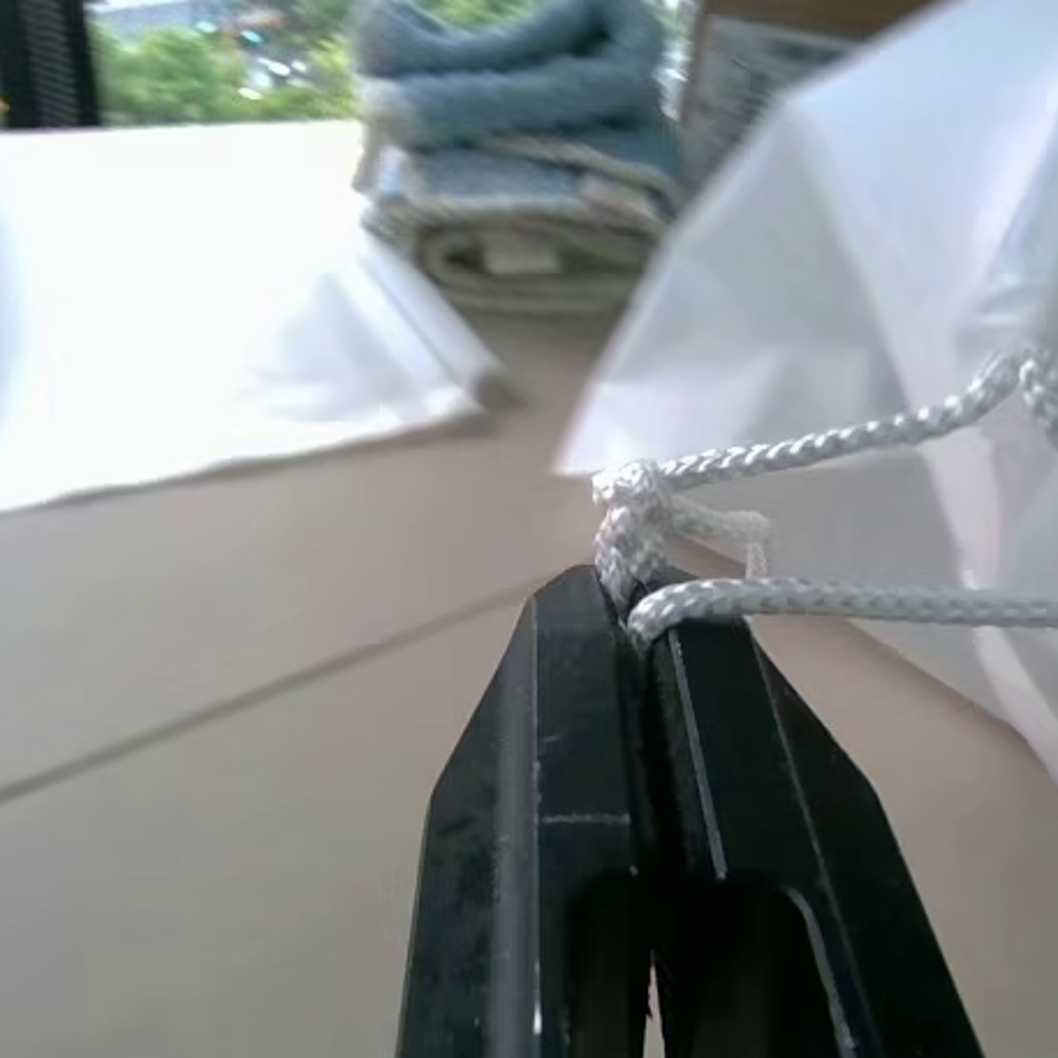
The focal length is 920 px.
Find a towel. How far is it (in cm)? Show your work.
Location: (519, 172)
Opposite edges: (513, 27), (525, 312)
Size in the image = sqrt((525 - 513)**2 + (312 - 27)**2) = 285 px
Physical size ~ 11.7 cm
Distance from the camera = focal length * physical size / size in the image = 920 * 11.7 / 285 = 37.8 cm
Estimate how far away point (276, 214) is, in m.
0.433
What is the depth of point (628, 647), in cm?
7.7
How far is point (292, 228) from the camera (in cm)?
42.6
